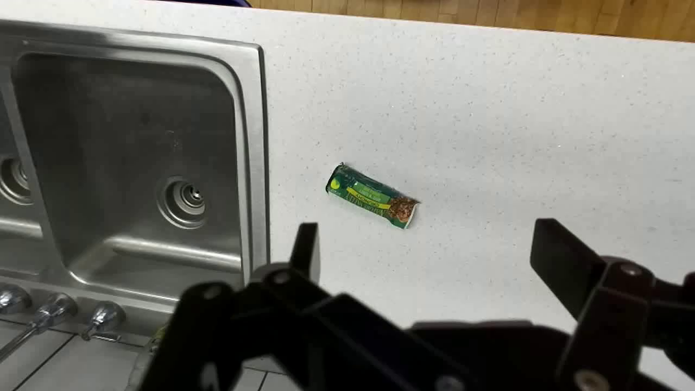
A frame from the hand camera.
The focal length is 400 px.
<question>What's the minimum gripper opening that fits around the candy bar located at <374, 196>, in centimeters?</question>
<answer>~4.3 centimeters</answer>
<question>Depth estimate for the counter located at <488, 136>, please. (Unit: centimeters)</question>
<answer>~51.7 centimeters</answer>
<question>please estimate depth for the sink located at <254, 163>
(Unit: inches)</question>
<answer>~22.9 inches</answer>
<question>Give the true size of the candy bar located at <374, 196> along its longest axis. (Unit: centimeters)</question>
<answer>~13.0 centimeters</answer>
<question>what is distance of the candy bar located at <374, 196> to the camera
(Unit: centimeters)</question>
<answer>~55.0 centimeters</answer>
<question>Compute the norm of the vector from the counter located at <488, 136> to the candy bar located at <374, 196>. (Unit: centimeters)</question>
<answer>~17.1 centimeters</answer>
